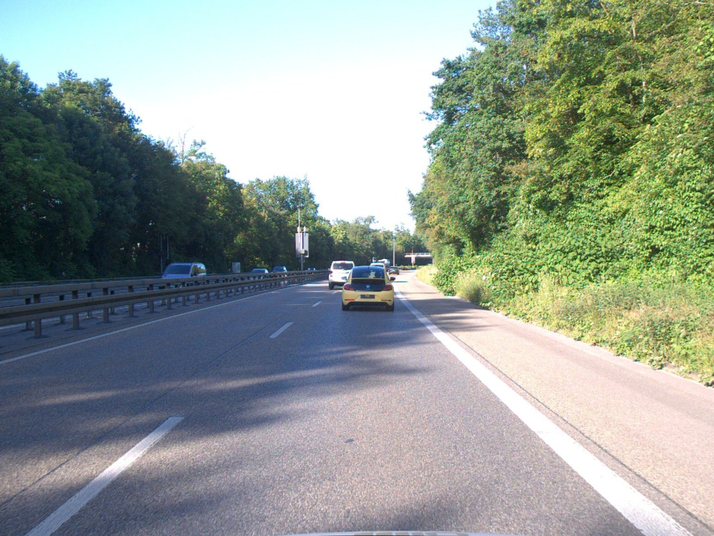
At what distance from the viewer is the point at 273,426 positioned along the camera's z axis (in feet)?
22.6

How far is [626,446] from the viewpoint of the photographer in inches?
246

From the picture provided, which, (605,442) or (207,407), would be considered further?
(207,407)

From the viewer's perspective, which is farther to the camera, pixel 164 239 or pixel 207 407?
pixel 164 239

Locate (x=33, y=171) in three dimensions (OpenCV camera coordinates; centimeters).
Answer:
(-1850, -524, 4160)

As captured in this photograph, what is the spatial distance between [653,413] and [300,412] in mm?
3785

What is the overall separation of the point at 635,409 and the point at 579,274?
48.1 ft

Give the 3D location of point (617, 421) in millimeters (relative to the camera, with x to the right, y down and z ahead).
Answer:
(2654, 1492, 7280)

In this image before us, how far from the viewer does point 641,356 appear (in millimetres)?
12348

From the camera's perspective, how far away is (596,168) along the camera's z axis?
27.0 metres

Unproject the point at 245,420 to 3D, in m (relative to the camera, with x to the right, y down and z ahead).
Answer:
(-1.10, 1.43, 7.17)

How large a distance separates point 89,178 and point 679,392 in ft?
172

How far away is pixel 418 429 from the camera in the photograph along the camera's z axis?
682cm

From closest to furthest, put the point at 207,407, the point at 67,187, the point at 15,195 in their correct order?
the point at 207,407
the point at 15,195
the point at 67,187

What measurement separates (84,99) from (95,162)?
7.32m

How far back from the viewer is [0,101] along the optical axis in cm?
4560

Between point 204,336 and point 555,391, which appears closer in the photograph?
point 555,391

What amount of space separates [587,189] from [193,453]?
23816mm

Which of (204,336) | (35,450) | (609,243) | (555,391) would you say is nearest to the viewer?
(35,450)

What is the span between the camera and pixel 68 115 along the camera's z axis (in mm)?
54590

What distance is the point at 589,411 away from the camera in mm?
7733

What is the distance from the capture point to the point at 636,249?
21.4 m

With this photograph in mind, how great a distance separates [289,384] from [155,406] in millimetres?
1949
